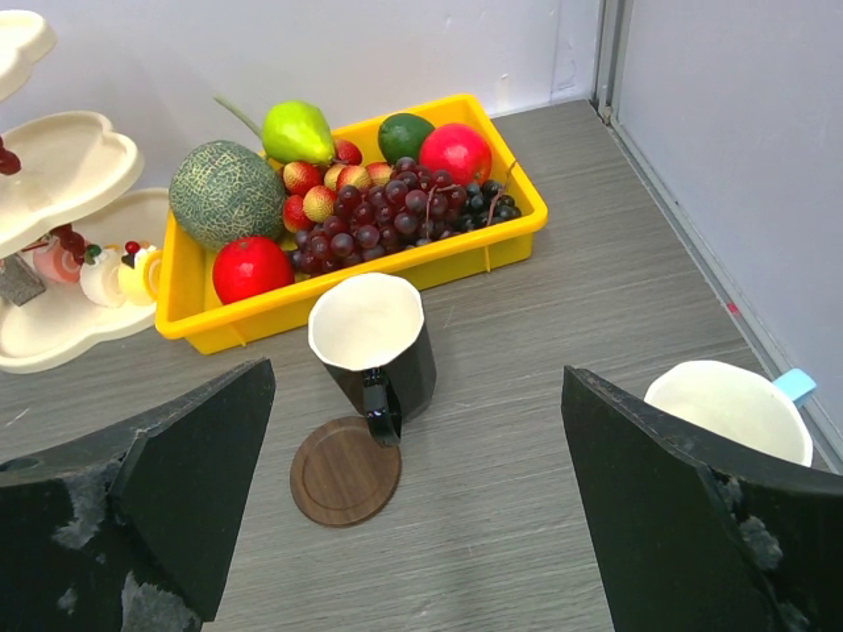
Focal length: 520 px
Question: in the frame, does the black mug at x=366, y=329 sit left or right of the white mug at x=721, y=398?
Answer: left

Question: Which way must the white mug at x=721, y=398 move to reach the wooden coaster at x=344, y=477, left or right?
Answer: left

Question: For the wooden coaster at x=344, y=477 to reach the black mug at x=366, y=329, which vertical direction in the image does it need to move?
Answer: up

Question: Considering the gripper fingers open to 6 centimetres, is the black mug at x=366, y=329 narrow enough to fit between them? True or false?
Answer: false

